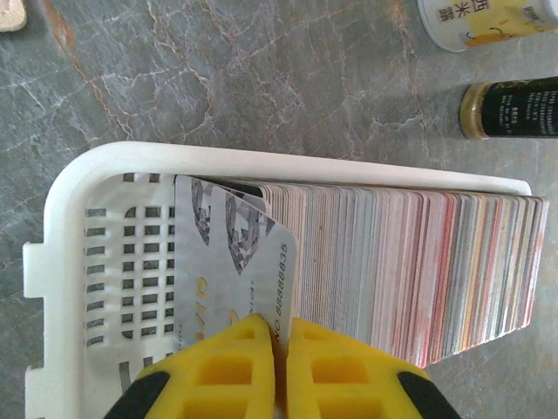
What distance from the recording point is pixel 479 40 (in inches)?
7.85

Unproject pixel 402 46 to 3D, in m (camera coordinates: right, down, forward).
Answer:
(0.070, -0.094, 0.198)

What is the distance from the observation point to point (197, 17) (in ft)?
0.447

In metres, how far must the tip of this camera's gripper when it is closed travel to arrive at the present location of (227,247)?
0.030

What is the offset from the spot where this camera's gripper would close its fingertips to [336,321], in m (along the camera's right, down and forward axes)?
(0.020, 0.007, 0.032)

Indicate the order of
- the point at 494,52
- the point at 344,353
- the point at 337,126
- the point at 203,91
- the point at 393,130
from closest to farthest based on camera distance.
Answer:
1. the point at 344,353
2. the point at 203,91
3. the point at 337,126
4. the point at 393,130
5. the point at 494,52

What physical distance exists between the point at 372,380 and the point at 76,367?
0.083 m

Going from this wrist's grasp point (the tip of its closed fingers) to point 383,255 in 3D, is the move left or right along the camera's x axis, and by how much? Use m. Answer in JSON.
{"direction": "right", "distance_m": 0.039}

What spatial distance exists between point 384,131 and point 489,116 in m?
0.079

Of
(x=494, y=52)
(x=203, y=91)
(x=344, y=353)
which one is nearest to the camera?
(x=344, y=353)

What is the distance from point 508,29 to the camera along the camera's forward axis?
0.599ft

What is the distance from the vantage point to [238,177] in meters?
0.115

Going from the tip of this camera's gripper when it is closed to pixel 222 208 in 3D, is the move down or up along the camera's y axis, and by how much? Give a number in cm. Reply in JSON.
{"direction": "up", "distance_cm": 3.5}

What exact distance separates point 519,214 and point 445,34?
11.4cm

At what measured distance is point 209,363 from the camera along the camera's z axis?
0.070 metres

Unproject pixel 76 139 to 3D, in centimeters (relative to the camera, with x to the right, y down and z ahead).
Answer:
(-7.4, -2.4, 12.1)

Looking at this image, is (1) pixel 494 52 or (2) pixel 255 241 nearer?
(2) pixel 255 241

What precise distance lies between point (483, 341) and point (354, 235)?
0.130 m

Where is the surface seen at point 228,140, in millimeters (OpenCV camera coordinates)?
(-24, -29, 152)

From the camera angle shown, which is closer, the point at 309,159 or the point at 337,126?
the point at 309,159

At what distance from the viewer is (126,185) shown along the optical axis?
5.20 inches

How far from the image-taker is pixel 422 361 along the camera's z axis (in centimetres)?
16.0

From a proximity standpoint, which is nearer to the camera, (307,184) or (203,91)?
(307,184)

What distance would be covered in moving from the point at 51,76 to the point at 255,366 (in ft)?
0.380

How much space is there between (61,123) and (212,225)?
66 mm

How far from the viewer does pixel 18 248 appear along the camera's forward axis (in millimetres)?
118

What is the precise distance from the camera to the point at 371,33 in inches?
7.27
